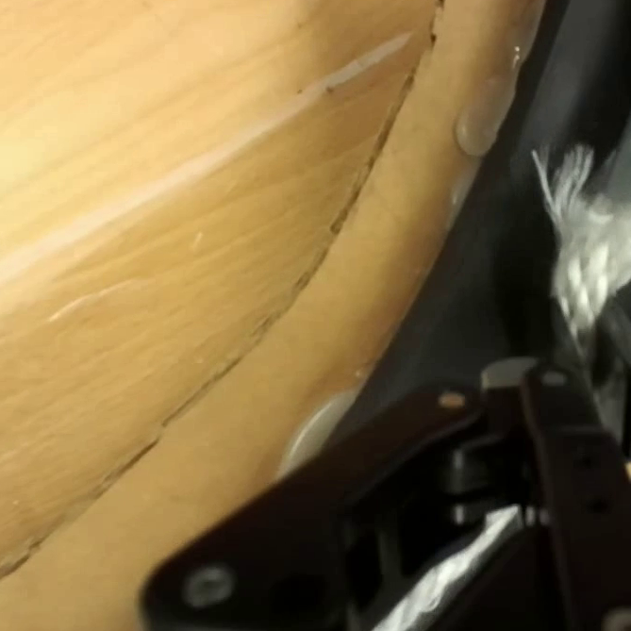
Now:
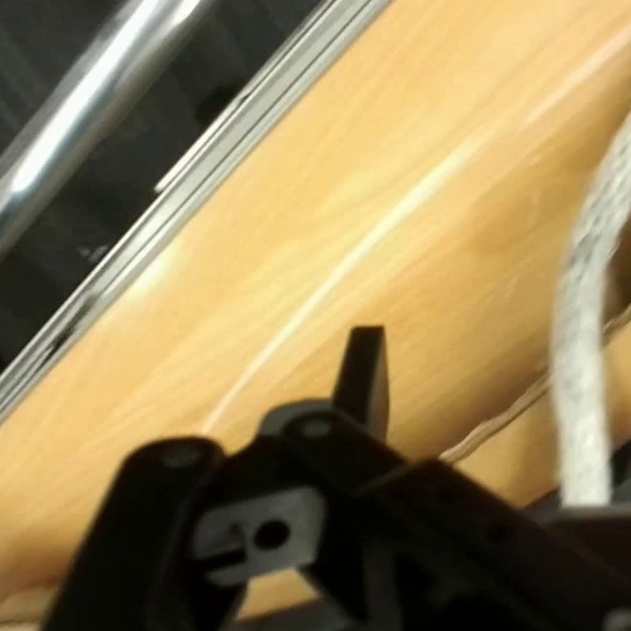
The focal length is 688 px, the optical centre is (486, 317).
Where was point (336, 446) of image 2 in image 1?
on the gripper
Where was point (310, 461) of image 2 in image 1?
on the gripper
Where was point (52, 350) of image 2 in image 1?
out of view
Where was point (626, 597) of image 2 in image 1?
on the gripper
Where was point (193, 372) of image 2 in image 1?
out of view
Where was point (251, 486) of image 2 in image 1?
on the gripper
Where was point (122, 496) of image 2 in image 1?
on the gripper
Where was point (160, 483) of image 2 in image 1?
on the gripper
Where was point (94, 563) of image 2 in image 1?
on the gripper
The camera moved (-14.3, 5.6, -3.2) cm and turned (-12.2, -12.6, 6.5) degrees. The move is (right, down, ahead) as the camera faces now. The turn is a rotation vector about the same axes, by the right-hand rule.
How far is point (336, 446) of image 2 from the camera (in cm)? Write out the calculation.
In image 1: it moves with the camera, so can't triangulate
Depth ~ 10.9 cm
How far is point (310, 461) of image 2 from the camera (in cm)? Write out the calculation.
In image 1: it moves with the camera, so can't triangulate
Depth ~ 10.5 cm
